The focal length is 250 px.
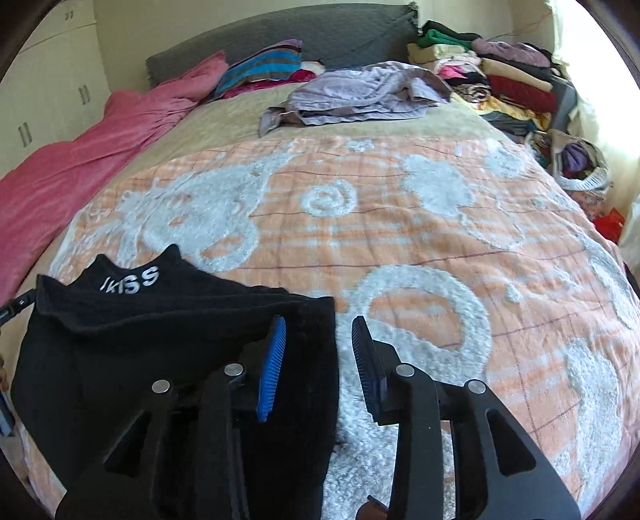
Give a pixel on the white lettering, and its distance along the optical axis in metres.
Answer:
(130, 280), 0.188 metres

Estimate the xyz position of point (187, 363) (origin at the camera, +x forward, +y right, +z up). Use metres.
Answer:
(0.131, -0.083, -0.064)

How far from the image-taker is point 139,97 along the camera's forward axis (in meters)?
0.89

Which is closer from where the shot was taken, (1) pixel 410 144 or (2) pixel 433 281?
(2) pixel 433 281

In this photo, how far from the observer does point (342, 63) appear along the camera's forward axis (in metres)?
1.26

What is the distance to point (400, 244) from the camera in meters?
0.21

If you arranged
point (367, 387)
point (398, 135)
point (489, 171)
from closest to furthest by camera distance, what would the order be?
point (367, 387) < point (489, 171) < point (398, 135)

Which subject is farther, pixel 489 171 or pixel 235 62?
pixel 235 62

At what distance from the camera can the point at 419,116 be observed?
1.593 feet

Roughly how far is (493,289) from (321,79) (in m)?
0.61

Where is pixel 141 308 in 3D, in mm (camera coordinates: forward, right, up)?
(164, -147, -38)

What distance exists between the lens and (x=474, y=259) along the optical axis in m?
0.18

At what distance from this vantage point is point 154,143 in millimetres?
736

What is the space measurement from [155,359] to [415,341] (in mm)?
175

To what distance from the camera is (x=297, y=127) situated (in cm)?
46.5

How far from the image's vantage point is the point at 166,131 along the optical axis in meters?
0.84

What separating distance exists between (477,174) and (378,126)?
0.810 feet

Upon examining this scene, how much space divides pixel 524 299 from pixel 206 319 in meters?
0.24
